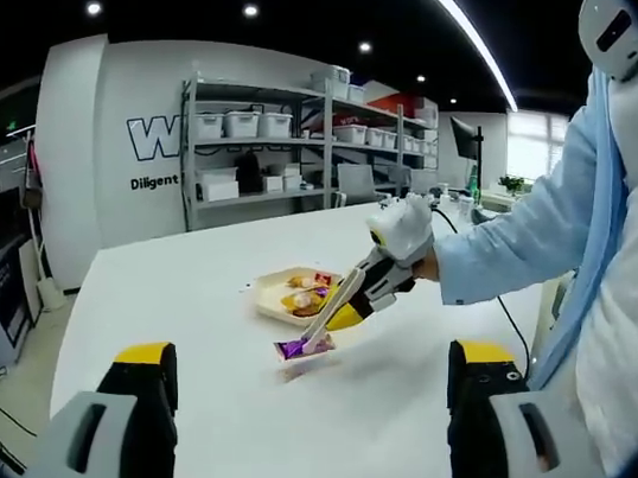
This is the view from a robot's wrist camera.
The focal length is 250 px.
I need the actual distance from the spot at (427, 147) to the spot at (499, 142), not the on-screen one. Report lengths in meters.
2.23 m

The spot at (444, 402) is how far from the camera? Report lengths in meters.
0.26 m

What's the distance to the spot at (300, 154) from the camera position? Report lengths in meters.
3.15 m

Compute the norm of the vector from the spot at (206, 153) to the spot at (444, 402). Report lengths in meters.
2.84 m

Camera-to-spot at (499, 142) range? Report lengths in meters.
4.50 m

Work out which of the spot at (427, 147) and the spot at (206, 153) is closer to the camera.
the spot at (206, 153)

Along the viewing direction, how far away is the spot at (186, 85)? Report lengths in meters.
2.05 m

